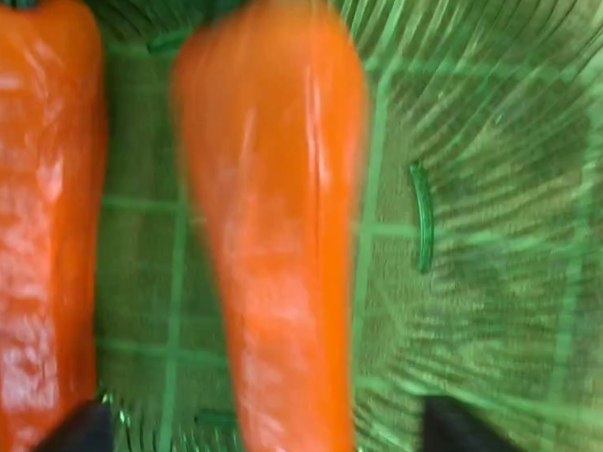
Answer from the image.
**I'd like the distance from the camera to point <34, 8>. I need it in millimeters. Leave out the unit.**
158

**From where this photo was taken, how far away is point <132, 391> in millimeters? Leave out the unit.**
199

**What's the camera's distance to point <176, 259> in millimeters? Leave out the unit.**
192

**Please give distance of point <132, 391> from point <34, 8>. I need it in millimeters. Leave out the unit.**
103

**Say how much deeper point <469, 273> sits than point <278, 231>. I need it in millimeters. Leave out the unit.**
32

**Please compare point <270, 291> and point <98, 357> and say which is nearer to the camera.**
point <270, 291>

